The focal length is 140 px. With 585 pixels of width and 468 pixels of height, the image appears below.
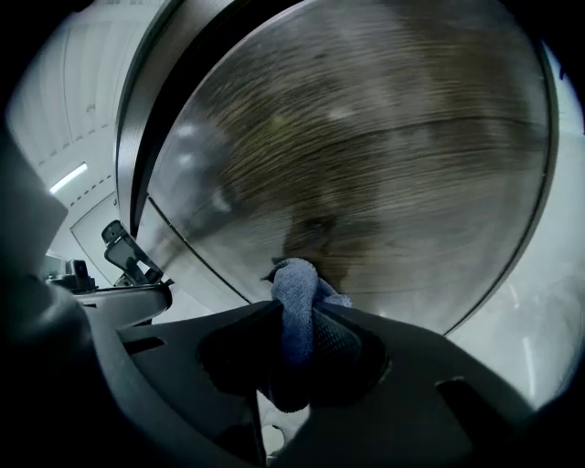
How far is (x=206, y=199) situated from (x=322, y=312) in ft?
0.397

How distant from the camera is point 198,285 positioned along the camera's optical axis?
0.927ft

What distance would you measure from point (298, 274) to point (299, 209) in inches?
1.95

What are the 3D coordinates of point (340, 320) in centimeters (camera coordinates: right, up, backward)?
(2.6, -4.9, -6.7)

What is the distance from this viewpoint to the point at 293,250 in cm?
11.1

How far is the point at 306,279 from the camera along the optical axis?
9.9cm

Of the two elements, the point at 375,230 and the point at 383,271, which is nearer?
the point at 375,230

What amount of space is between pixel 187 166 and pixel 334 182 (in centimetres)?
10.6

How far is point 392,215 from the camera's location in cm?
7.1

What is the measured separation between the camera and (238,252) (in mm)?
135

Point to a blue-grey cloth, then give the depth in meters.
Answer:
(295,297), 0.093 meters

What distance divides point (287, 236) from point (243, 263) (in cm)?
7.4

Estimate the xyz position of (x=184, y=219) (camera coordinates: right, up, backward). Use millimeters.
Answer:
(-121, 15, -129)

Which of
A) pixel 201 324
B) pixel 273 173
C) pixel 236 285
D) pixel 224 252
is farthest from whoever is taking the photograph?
pixel 236 285

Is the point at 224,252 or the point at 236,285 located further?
the point at 236,285

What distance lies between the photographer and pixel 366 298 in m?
0.132

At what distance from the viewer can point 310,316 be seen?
0.286 feet

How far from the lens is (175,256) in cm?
21.3
